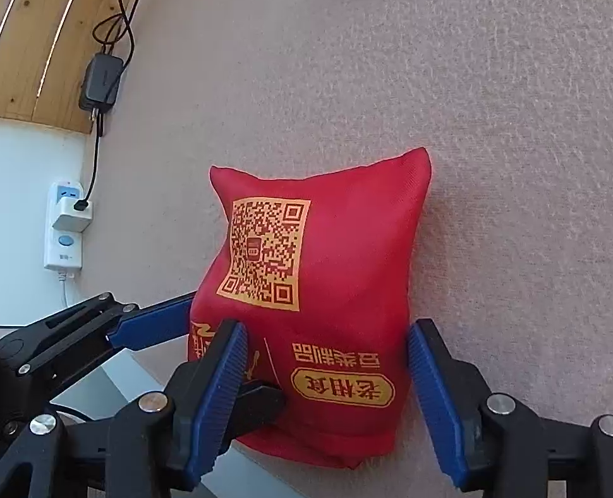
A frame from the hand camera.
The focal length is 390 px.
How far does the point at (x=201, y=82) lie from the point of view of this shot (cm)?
25

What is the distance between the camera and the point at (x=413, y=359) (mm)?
111

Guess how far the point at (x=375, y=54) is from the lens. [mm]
151

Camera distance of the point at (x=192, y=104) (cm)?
26

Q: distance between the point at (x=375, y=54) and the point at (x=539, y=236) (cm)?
10

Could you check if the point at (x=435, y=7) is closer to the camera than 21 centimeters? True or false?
True.

